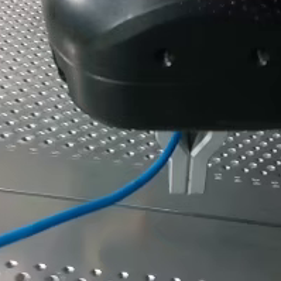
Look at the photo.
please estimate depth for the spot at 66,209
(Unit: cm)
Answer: 35.2 cm
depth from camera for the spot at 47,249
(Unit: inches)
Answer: 12.6 in
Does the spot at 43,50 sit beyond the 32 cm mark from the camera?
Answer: yes
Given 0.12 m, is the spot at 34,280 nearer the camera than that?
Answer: no
